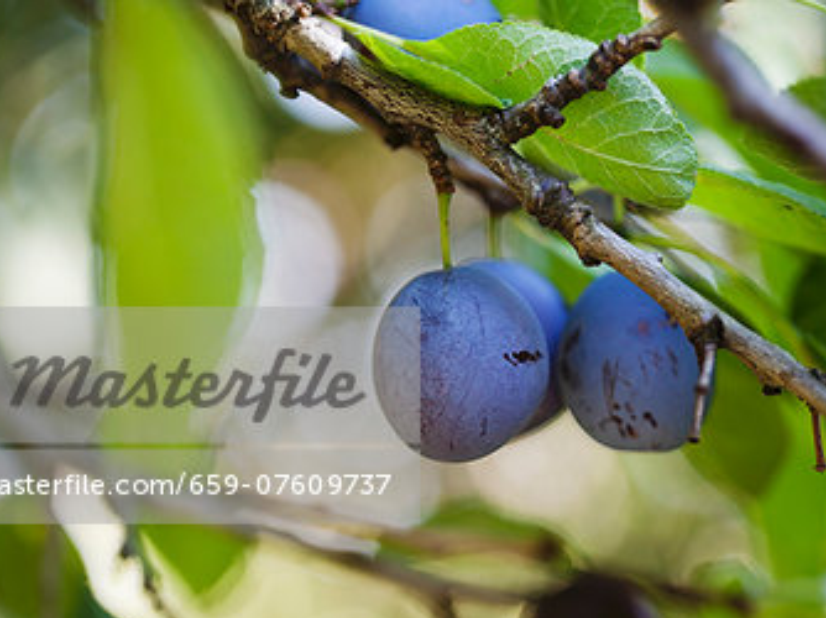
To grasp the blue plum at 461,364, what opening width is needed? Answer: 1.3 inches
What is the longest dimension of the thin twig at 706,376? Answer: 0.8 inches
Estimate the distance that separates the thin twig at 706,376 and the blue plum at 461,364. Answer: 2.3 inches
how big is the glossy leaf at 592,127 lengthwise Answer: 2.4 inches
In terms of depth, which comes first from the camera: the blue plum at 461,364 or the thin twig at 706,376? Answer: the thin twig
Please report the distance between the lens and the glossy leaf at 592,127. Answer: 11.5 inches
